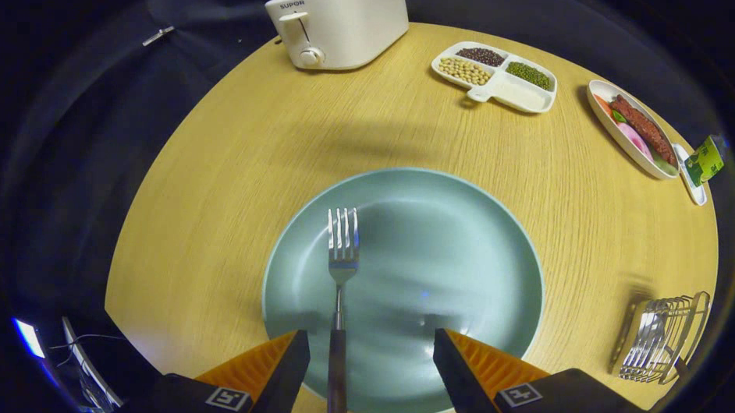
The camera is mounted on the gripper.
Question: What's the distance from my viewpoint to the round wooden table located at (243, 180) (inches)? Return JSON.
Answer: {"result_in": 9.6}

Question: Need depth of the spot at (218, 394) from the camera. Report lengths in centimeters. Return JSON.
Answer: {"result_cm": 5.2}

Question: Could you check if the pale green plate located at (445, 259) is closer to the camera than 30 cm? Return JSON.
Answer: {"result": true}

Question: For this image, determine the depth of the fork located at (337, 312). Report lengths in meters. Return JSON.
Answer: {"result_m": 0.167}

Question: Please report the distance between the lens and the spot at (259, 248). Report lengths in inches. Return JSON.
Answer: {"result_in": 8.2}

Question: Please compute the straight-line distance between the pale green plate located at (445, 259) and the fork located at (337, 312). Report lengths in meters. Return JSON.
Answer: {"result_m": 0.091}

